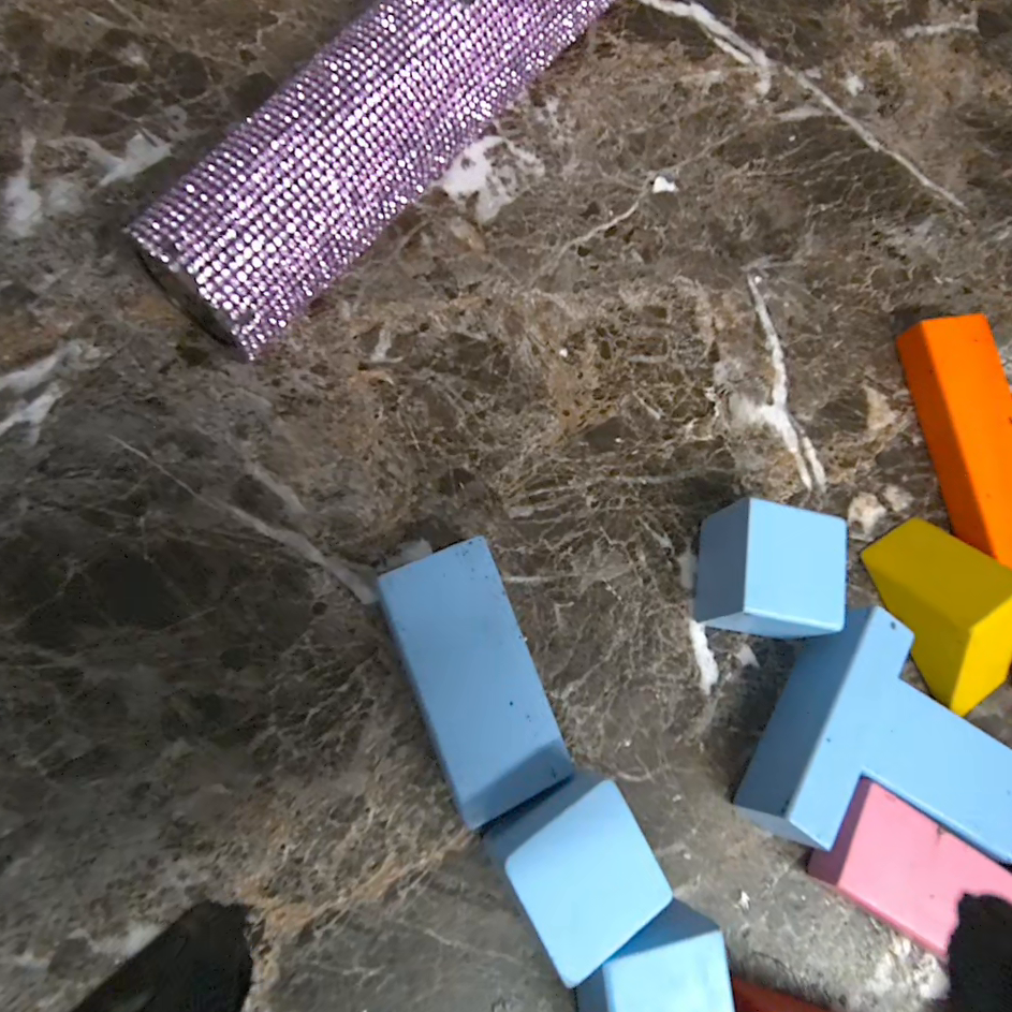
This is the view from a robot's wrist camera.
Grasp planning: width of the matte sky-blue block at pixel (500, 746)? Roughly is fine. around 28 millimetres
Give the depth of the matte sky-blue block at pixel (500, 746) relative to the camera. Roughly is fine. around 172 millimetres
